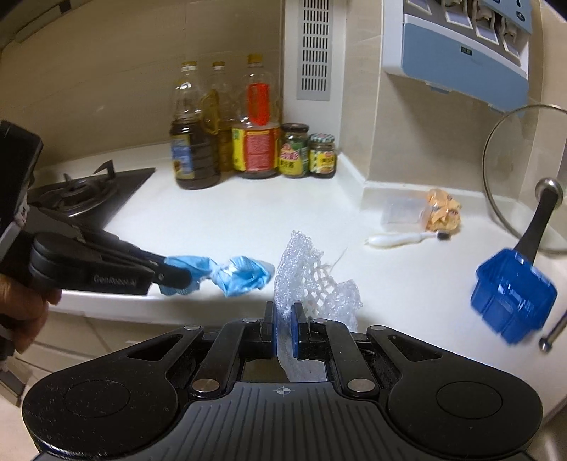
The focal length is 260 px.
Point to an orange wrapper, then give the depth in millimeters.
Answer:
(442, 212), 411 millimeters

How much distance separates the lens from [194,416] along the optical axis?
1.78 inches

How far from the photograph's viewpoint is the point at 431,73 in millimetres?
281

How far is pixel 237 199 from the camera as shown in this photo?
52.0 centimetres

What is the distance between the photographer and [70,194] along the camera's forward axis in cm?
47.6

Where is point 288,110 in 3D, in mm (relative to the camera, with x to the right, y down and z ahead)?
(14, -331, 590)

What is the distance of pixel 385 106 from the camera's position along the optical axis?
38.3 cm

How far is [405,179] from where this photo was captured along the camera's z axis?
0.463 meters

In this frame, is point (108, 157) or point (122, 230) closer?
point (122, 230)

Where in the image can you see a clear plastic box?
(404, 212)

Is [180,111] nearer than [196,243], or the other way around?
[196,243]

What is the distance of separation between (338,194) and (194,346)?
0.509 meters

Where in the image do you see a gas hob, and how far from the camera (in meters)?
(82, 195), 0.489 meters

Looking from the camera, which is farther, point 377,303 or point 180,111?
point 180,111

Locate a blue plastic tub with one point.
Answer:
[510,294]

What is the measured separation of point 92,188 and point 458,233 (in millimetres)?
811

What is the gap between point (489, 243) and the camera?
41.8 cm

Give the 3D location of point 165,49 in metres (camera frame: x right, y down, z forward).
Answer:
(-0.345, -0.579, 0.565)

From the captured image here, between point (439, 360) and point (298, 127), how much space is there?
0.582 metres

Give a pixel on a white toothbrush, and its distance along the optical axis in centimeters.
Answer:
(400,240), 39.6 centimeters

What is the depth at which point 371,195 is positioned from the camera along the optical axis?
0.463 meters
